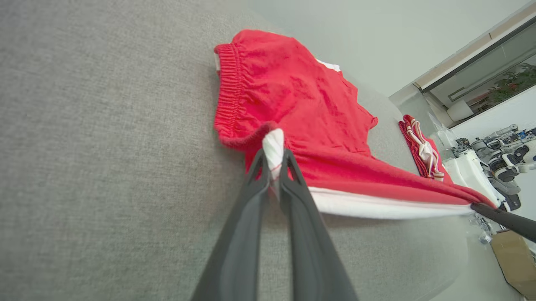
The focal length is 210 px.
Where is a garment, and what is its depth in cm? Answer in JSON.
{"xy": [283, 93], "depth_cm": 21.2}
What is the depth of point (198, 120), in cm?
16.9
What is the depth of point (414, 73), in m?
1.019
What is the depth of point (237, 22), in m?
0.284
